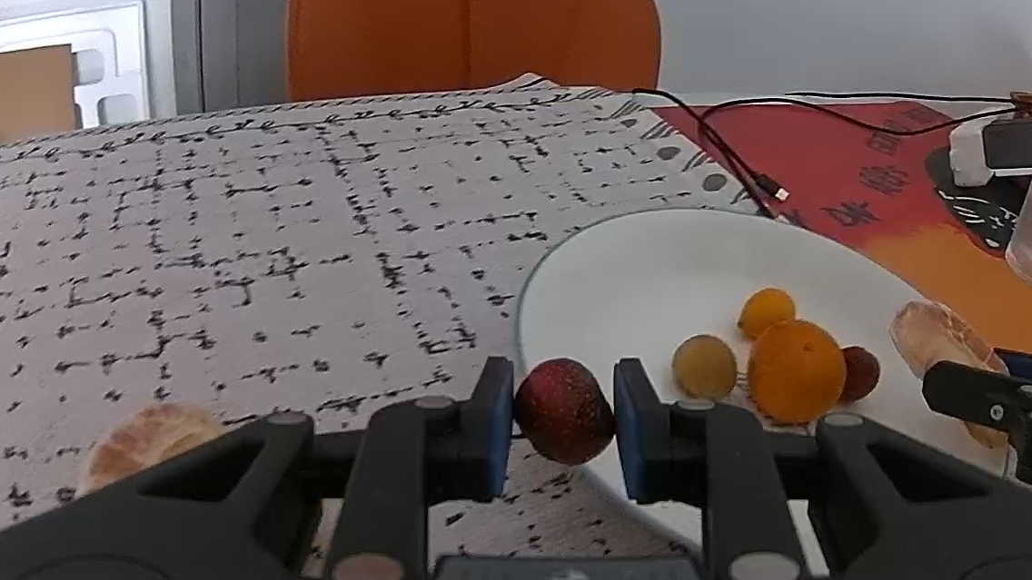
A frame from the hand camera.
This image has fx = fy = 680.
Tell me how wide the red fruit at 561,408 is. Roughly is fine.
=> about 2 cm
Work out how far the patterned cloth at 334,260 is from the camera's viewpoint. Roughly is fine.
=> about 31 cm
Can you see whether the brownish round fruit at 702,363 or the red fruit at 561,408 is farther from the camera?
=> the brownish round fruit
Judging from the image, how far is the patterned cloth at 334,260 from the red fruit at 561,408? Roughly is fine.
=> about 21 cm
